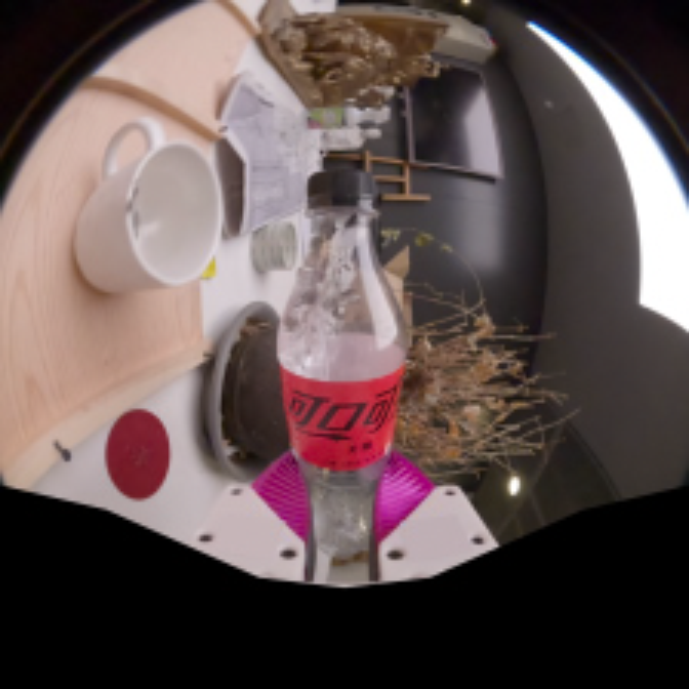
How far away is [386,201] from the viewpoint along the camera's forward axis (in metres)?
2.075

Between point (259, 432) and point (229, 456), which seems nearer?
point (259, 432)

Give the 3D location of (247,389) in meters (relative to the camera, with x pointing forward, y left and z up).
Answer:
(0.304, 0.118, -0.055)

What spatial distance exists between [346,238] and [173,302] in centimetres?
22.2

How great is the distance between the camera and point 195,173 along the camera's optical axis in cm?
12.9

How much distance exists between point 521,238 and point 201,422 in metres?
2.784

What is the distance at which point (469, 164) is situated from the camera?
1.789 m

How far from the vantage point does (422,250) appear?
2.193m

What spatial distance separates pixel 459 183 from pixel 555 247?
1.148 meters

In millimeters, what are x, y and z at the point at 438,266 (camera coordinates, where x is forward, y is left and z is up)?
(2226, -817, 684)

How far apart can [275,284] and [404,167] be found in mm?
2065

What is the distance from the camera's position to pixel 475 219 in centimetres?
203.9

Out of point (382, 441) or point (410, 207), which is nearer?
point (382, 441)

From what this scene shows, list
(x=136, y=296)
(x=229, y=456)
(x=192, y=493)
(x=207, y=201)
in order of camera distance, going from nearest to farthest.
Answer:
(x=207, y=201), (x=136, y=296), (x=192, y=493), (x=229, y=456)

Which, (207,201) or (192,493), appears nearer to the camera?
(207,201)

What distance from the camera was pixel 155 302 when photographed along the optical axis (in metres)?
0.197

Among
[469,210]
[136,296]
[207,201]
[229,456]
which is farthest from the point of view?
[469,210]

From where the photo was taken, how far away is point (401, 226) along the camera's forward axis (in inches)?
84.13

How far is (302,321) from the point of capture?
8.6 centimetres

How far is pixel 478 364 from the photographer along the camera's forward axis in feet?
1.445

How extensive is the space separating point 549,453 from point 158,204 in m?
2.785

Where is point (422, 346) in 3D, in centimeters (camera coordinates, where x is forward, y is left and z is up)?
(36.0, -10.5, -0.4)
